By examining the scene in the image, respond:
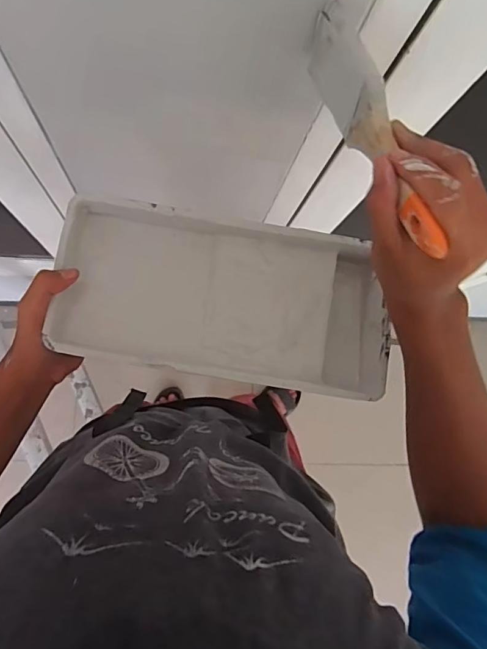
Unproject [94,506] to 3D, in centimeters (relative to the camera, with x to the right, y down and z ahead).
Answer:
(-9.9, 11.7, 30.2)

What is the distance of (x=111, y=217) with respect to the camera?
0.455 metres

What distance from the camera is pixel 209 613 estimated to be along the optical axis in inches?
9.18

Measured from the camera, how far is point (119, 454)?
389mm

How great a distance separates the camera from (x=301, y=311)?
0.463 m

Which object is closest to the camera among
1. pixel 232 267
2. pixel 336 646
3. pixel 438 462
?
pixel 336 646

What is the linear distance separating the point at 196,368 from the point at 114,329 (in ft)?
0.303

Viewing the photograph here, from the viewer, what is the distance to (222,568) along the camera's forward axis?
0.260m

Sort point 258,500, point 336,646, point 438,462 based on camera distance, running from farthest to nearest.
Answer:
point 438,462 → point 258,500 → point 336,646

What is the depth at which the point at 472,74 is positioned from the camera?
0.423 metres

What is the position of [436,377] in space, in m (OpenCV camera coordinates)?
(0.151, 0.040, 0.384)

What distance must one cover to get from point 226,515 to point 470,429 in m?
0.213

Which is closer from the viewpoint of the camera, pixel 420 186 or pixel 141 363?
pixel 420 186

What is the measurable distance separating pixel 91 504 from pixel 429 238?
0.274 metres

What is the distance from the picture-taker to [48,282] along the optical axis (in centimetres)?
40.2

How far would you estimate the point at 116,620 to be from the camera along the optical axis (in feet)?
0.739

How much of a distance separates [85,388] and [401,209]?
46.82 inches

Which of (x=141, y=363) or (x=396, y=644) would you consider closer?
(x=396, y=644)

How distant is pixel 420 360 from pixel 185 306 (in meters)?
0.222

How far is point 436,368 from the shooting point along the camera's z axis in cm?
37.9

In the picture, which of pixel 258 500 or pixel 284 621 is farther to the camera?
pixel 258 500

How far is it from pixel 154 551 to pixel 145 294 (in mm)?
259

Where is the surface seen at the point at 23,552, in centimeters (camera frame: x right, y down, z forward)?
(-12.7, 12.8, 26.2)
